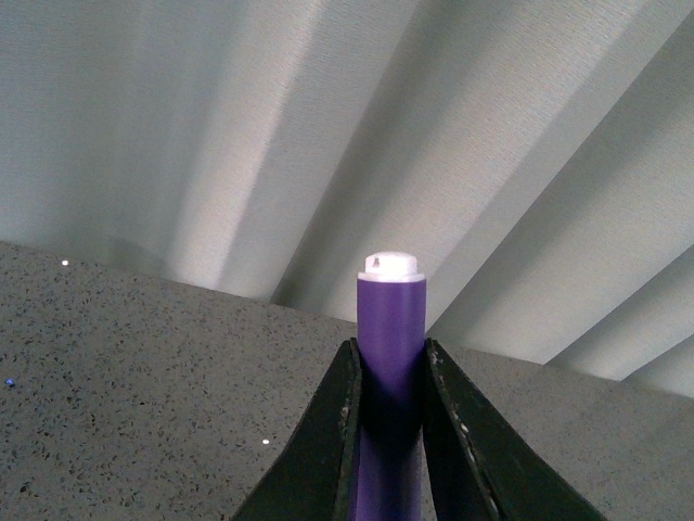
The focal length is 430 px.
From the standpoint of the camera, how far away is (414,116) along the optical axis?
0.305 meters

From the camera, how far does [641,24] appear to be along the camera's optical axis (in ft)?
0.808

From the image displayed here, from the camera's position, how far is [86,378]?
238 millimetres

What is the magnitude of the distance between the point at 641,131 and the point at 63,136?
40.5 centimetres

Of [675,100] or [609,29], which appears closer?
[609,29]

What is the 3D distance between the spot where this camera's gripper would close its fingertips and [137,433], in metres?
0.187

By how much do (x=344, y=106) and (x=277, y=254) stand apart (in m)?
0.126

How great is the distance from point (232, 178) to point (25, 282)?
14.4cm

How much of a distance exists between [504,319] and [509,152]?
21.2 cm

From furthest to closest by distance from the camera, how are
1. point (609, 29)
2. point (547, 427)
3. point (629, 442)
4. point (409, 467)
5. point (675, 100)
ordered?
point (629, 442)
point (547, 427)
point (675, 100)
point (609, 29)
point (409, 467)

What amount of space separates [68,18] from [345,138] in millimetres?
163

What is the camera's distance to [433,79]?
0.952 ft

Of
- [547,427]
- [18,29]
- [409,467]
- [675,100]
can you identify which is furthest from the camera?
[547,427]

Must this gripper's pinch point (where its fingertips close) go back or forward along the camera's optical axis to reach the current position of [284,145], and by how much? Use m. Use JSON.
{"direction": "forward", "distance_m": 0.161}

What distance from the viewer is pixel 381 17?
0.230 meters

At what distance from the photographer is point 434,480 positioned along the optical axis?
78 mm

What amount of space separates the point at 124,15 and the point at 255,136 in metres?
0.099

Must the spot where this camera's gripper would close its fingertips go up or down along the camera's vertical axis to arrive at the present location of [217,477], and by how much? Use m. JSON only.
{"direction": "down", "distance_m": 0.091}

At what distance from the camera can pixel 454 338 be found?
0.460 m

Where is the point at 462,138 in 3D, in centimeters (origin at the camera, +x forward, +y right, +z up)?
(29.2, 7.8, 8.7)

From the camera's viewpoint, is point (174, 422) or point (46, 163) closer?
point (174, 422)

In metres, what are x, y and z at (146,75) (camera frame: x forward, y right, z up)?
(0.274, -0.128, 0.122)

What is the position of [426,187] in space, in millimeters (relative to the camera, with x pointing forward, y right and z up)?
(316, 58, 58)

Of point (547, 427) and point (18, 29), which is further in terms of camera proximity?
point (547, 427)

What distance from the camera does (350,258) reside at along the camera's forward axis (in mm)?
374

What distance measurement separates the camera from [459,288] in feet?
1.268

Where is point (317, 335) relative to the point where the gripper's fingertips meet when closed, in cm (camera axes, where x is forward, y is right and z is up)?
(25.0, -3.3, -3.5)
